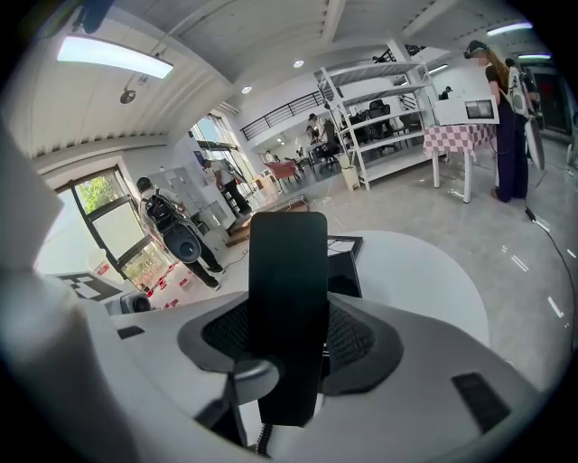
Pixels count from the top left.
Q1. Is the spot at (189,177) nearer the camera than the spot at (354,120), or is it the reverse?
A1. the spot at (189,177)

Q2. Depth estimate for the spot at (186,128), please.
A2. approx. 6.7 feet

Q3. Which is nearer to us in this shot, the spot at (232,143) or the spot at (268,201)?
A3. the spot at (268,201)

Q4. Please tell me the depth of the spot at (191,146) as seen from the camera.
A4. approx. 9.3 feet

Q5. Along the viewing direction, how far away is the spot at (222,199)?
A5. approx. 9.6 feet

